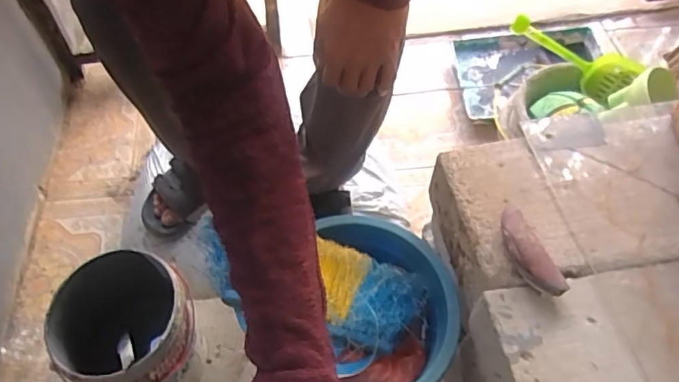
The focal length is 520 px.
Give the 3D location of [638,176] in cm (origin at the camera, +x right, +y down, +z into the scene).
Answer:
(37.5, -1.8, 66.9)

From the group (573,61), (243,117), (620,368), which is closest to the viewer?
(243,117)

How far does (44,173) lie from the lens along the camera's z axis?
113.6 centimetres

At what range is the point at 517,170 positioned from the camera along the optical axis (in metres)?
0.676

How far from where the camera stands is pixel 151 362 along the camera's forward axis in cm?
64.7

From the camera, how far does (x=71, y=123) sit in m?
1.246

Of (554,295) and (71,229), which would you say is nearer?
(554,295)

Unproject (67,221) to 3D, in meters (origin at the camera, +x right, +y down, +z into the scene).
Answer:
(-0.584, 0.065, 1.088)

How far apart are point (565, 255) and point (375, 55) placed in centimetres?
31.1

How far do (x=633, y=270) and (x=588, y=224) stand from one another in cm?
6.8

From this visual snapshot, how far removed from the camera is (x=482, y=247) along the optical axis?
61.2cm

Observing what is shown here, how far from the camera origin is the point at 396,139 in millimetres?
1219

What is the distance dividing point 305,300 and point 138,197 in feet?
2.537

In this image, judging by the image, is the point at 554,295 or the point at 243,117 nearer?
the point at 243,117

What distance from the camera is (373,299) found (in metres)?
0.657

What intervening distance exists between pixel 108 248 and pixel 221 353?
384 millimetres

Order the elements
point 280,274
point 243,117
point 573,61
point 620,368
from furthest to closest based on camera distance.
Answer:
point 573,61, point 620,368, point 243,117, point 280,274

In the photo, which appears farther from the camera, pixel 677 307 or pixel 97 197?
pixel 97 197

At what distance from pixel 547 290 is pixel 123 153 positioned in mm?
976

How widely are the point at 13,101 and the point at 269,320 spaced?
3.266ft

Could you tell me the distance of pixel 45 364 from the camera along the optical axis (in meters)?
0.915

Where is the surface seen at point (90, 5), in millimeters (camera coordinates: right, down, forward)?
(-291, -216, 587)

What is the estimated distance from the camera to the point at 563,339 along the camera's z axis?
554 mm
